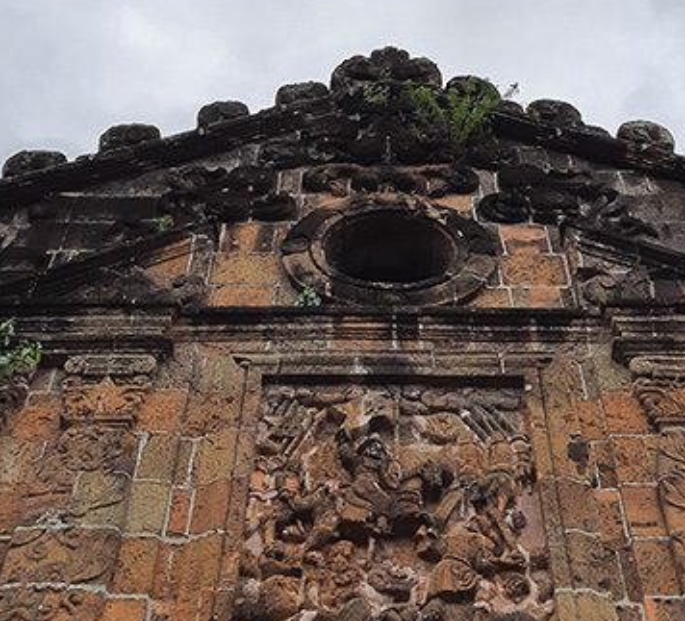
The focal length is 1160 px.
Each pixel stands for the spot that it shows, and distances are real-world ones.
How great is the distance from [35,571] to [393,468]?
2116 millimetres

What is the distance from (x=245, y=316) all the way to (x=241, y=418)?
103 cm

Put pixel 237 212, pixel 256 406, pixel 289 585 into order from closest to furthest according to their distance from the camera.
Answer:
pixel 289 585 → pixel 256 406 → pixel 237 212

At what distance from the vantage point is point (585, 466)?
6.98 metres

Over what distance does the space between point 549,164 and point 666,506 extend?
4150 mm

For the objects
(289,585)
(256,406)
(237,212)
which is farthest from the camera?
(237,212)

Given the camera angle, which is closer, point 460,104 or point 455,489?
point 455,489

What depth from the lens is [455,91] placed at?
34.2ft

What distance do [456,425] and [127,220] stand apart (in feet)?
11.6

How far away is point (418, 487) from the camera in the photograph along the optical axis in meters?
6.74

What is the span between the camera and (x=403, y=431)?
23.9 feet

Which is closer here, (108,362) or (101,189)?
(108,362)

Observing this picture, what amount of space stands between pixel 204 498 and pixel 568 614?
2234mm

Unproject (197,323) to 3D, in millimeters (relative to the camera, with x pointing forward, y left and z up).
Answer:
(8229, 1013, -100)

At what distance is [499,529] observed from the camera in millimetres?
6557

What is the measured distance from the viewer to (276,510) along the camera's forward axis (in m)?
6.73

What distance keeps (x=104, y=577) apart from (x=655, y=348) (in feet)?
12.8

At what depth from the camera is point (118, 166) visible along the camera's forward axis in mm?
9982

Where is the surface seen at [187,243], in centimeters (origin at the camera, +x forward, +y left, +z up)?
(907, 118, 51)

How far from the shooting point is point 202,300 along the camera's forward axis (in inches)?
333

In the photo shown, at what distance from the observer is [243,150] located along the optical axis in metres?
10.2

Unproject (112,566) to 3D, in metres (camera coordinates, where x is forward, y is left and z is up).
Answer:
(6.42, 1.27, -1.42)

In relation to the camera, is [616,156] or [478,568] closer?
[478,568]
